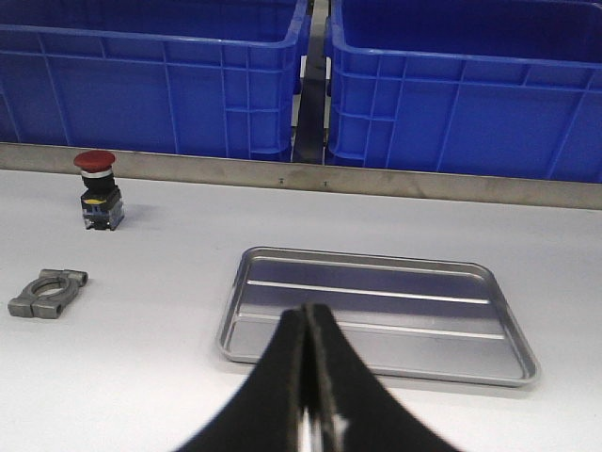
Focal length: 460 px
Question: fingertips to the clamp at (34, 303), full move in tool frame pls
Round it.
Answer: left 20 cm, down 12 cm, forward 21 cm

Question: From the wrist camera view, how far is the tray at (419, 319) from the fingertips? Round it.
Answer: 28 cm

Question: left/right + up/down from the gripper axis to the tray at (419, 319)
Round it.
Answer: right 10 cm, down 14 cm

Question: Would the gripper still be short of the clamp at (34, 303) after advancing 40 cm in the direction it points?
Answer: nope

